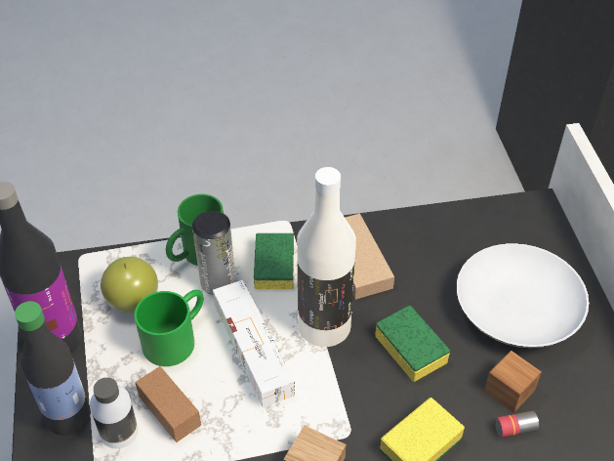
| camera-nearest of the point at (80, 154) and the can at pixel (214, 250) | the can at pixel (214, 250) |
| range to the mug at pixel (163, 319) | 1.3 m |
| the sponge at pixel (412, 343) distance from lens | 1.2 m |
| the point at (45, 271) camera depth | 1.1 m |
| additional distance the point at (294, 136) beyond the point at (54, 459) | 1.5 m |
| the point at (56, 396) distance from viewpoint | 1.1 m |
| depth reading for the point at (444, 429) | 1.1 m |
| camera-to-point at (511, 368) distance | 1.2 m |
